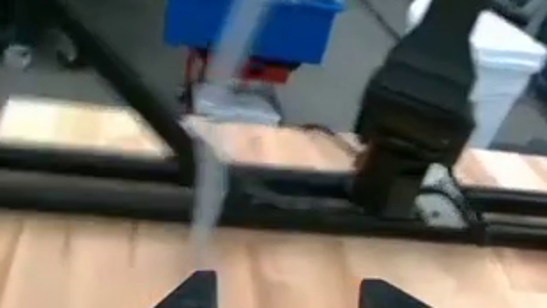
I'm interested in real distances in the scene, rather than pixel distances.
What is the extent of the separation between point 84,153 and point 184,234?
116mm

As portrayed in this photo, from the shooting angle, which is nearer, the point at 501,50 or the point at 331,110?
the point at 501,50

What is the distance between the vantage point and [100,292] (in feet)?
1.266

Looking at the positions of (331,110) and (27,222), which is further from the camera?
(331,110)

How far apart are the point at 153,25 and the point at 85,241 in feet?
8.035

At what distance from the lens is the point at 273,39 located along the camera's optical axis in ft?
6.100

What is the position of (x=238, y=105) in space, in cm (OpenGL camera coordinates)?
(-12.9, 16.7, -202.8)

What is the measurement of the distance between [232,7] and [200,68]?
298 millimetres

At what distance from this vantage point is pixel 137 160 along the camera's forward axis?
0.495 meters

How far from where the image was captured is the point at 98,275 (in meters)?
0.398

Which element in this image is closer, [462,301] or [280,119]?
[462,301]

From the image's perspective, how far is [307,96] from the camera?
8.069 feet

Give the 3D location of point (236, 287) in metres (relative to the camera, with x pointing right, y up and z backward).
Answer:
(-0.028, -0.100, -0.419)

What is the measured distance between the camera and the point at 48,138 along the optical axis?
1.732 ft

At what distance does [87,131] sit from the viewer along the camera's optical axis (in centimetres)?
55.5

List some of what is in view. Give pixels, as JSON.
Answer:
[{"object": "blurred cord", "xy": [209, 199]}]

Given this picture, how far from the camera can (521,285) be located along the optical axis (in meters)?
0.498

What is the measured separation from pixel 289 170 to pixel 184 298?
444mm
